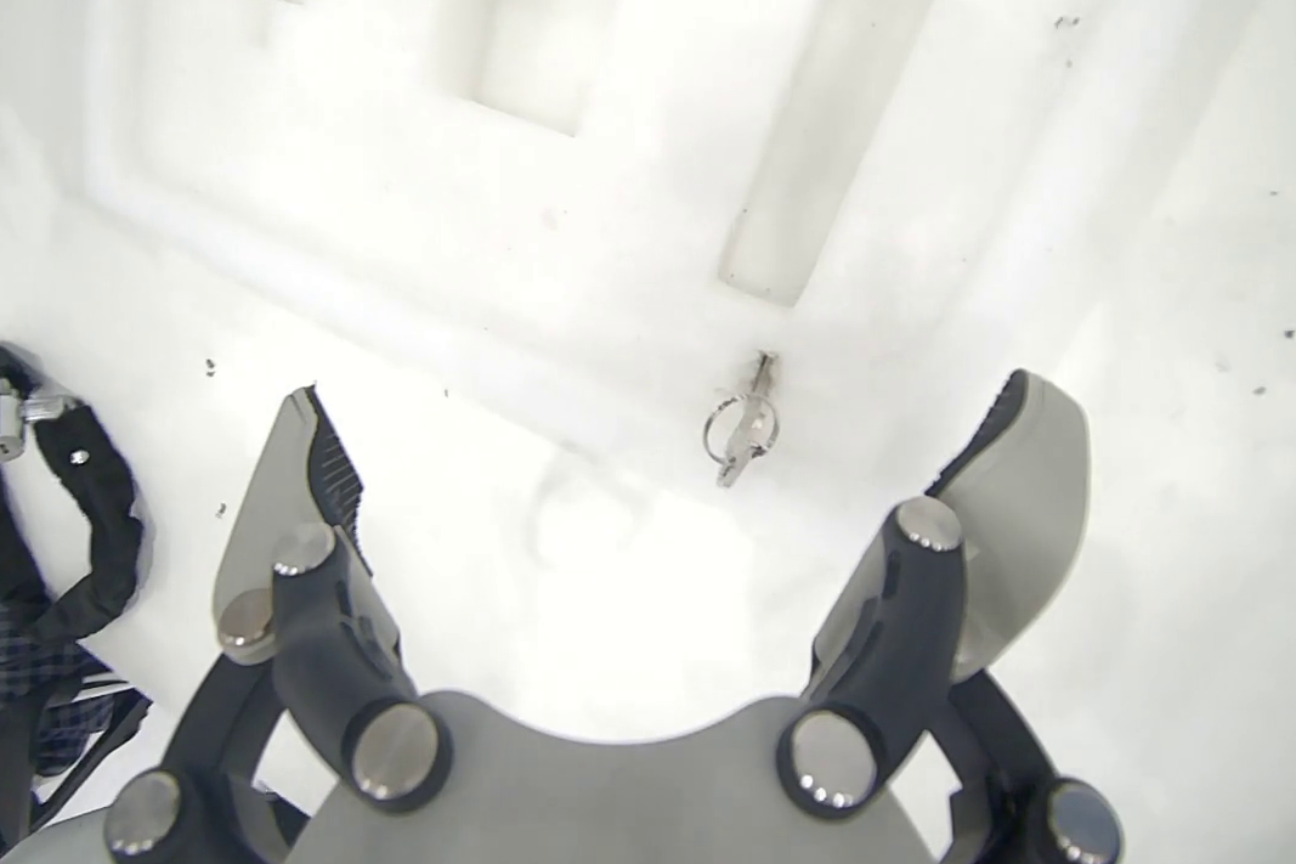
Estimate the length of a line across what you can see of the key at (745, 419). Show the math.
True size ≈ 1.8 cm
Edge pixels: (722, 400), (774, 443)
Size in pixels = √((774 − 722)² + (443 − 400)²) = 67 px
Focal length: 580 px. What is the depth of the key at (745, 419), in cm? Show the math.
Depth = focal length × true size / size in pixels = 580 × 1.8 / 67 = 15.6 cm
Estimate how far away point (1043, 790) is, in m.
0.065
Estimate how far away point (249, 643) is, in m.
0.078
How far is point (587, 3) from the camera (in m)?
0.144
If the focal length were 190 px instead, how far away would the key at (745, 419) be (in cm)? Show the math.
Depth = focal length × true size / size in pixels = 190 × 1.8 / 67 = 5.1 cm
